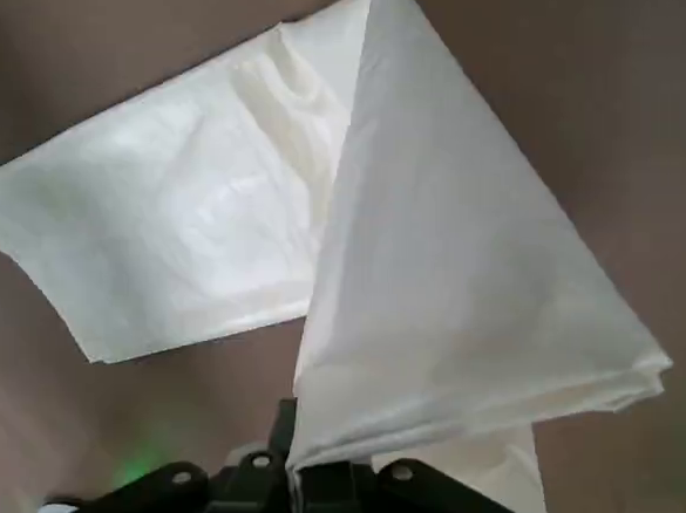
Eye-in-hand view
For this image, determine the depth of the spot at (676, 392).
About 44.9 cm.

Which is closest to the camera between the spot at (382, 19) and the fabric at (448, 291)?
The fabric at (448, 291).

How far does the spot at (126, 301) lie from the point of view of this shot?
About 47.2 cm.

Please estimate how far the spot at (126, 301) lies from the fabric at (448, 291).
About 43.6 cm.

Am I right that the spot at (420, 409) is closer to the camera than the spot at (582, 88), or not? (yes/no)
Yes.

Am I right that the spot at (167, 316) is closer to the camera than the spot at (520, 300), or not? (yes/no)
No.

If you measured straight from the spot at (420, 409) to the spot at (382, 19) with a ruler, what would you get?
About 16.1 cm.

